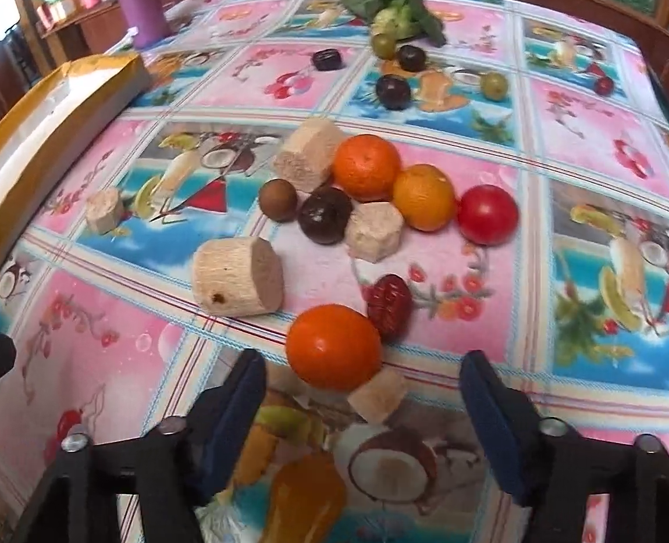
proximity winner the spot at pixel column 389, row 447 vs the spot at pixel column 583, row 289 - The spot at pixel column 389, row 447.
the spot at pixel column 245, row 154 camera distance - 222 mm.
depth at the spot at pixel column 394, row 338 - 148 mm.
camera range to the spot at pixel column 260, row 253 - 146 mm.
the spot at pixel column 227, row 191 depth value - 206 mm.
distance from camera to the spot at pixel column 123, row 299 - 172 mm.
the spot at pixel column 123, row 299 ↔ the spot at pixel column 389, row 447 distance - 154 mm.
